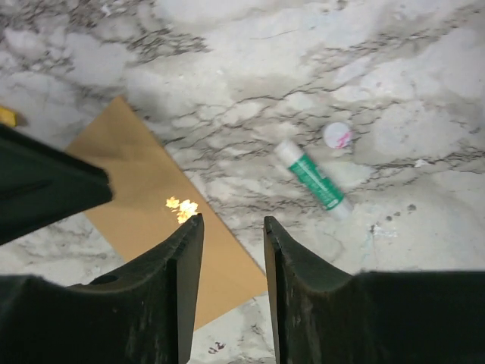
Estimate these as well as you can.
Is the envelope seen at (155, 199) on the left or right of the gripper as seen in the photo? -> Left
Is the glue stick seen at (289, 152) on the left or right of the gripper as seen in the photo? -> Right
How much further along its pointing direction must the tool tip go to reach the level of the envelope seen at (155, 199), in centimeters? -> 8.6 centimeters
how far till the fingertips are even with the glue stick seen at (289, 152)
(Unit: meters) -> 0.088 meters
